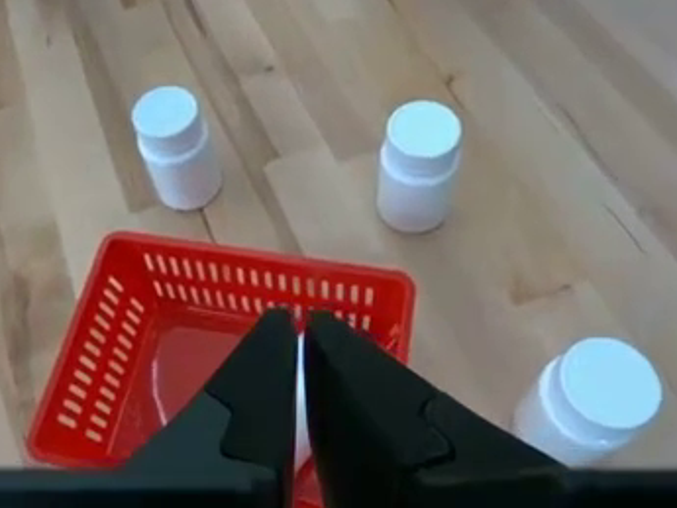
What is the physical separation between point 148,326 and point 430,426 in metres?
0.295

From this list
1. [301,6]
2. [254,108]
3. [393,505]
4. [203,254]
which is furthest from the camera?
[301,6]

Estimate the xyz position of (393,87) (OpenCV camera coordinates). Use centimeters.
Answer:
(3.4, -11.0, 42.3)

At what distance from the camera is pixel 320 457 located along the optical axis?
0.295 feet

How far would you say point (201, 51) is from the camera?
0.441 metres

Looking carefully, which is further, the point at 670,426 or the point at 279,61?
the point at 279,61

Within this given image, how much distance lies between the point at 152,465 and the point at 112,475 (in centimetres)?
2.4

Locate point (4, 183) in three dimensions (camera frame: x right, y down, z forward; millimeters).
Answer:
(-219, -46, 388)

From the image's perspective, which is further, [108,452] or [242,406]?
[108,452]

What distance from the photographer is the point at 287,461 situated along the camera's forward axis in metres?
0.062

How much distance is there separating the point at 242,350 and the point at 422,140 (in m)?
0.244

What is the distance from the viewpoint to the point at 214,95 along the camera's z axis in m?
0.422

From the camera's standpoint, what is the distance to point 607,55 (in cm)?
43.3

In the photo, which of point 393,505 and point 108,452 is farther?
point 108,452

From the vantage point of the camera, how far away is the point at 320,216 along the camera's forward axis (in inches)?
14.81

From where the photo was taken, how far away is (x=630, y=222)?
0.375 metres

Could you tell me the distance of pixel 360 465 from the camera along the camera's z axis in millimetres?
72

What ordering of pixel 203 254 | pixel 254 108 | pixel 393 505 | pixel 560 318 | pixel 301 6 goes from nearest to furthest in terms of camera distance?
pixel 393 505
pixel 203 254
pixel 560 318
pixel 254 108
pixel 301 6

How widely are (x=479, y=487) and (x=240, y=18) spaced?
45.9 centimetres

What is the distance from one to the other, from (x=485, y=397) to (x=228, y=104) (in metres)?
0.240

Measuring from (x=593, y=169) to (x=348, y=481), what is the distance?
1.161 feet

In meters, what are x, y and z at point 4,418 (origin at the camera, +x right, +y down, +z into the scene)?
(-0.177, 0.088, 0.317)

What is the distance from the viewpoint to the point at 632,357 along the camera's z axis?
0.264m
